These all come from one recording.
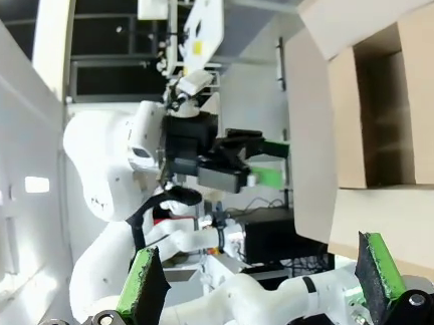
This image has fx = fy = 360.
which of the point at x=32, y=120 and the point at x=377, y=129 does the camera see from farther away point at x=32, y=120
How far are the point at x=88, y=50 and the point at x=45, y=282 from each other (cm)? 314
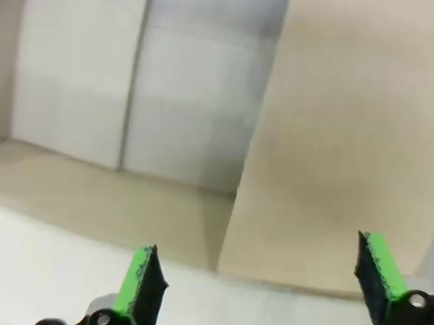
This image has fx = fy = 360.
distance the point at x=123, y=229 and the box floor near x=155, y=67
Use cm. 13
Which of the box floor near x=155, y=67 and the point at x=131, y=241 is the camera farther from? box floor near x=155, y=67
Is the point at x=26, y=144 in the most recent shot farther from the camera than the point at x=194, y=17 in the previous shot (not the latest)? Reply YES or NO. NO
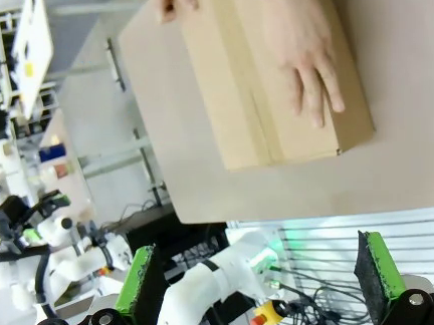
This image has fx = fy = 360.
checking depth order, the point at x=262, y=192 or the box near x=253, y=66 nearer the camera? box near x=253, y=66
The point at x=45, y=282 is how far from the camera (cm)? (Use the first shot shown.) 327
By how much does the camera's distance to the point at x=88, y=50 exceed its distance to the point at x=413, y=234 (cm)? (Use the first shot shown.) 433
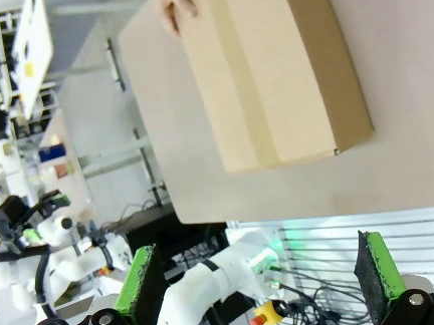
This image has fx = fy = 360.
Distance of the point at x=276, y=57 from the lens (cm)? 48
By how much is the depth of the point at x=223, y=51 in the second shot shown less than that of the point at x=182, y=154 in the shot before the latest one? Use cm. 69
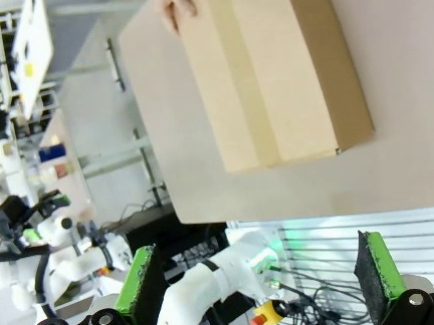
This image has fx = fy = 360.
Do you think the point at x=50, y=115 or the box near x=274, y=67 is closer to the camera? box near x=274, y=67
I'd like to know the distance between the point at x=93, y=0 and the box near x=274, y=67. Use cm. 304
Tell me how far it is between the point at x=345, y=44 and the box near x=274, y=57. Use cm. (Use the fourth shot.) 12
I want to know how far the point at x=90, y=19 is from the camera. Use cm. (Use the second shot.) 27
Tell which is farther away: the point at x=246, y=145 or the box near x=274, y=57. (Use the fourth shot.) point at x=246, y=145
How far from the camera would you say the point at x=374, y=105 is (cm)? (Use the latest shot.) 50
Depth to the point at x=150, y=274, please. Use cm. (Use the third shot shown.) 14
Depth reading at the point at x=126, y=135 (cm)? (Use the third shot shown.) 292
